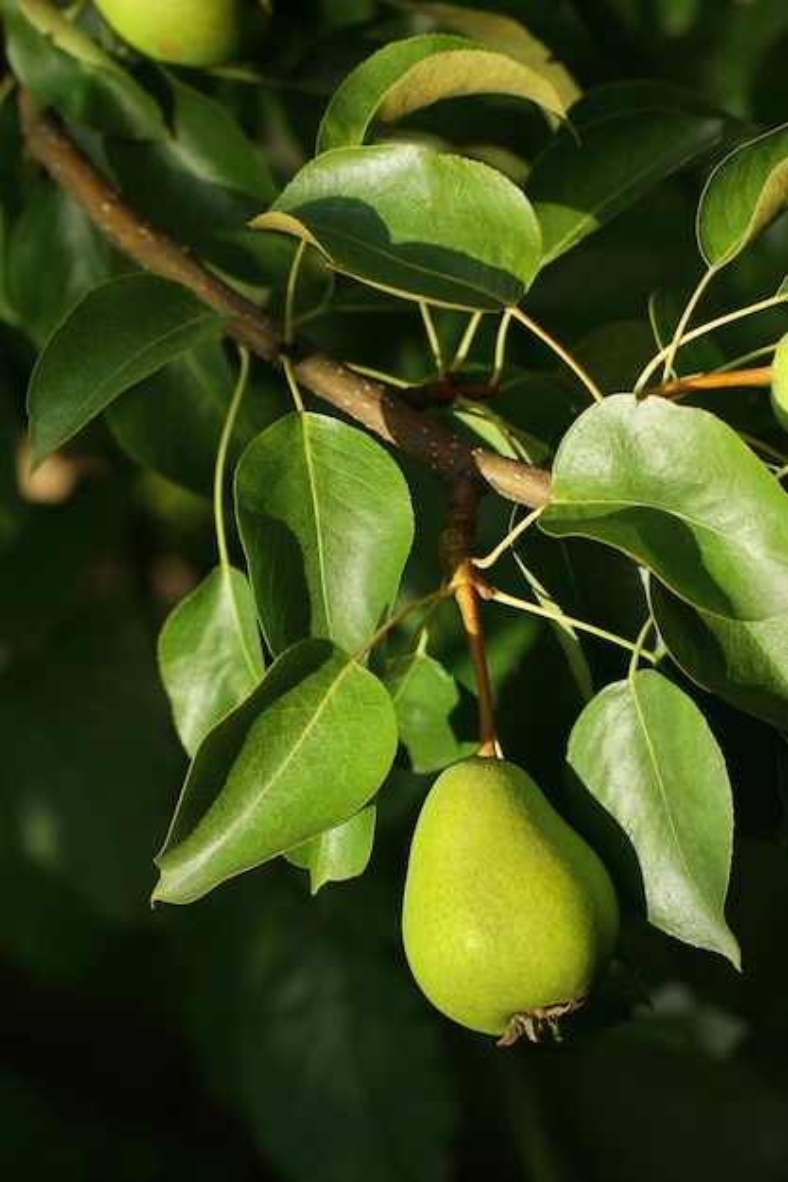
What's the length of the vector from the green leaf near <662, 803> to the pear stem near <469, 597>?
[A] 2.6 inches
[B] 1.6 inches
A

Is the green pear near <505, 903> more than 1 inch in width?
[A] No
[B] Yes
B

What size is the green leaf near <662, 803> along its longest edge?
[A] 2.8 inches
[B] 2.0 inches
A

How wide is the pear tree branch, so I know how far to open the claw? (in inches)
0.4 inches

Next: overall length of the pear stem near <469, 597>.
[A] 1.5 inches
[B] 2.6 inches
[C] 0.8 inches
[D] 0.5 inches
B

